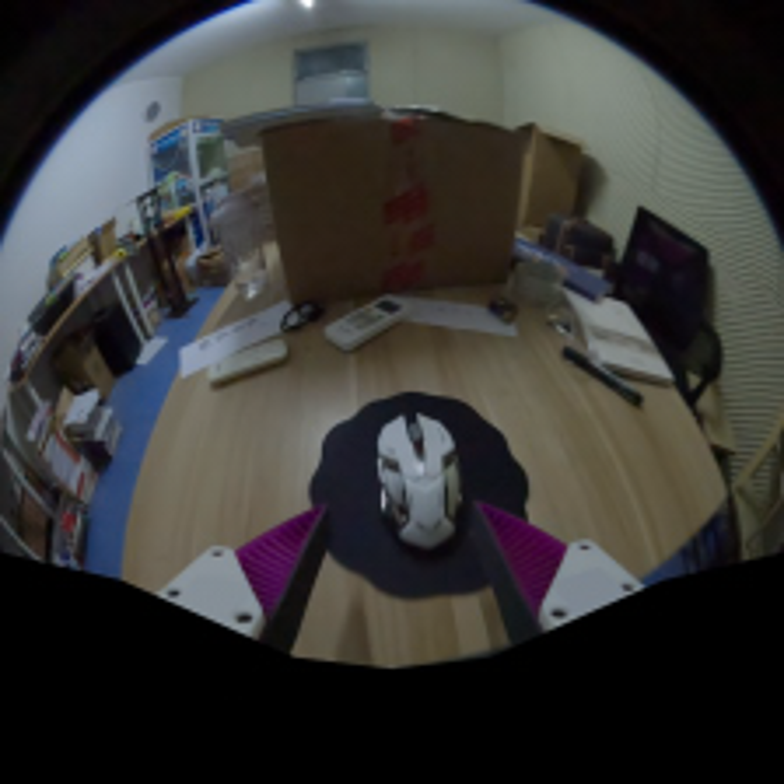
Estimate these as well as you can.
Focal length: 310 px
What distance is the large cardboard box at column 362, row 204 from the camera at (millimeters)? 386 mm
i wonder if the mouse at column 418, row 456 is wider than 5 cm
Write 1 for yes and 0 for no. 1
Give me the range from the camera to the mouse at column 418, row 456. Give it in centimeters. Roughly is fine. 24 cm
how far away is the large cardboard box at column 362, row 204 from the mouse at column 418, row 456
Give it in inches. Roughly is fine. 14 in
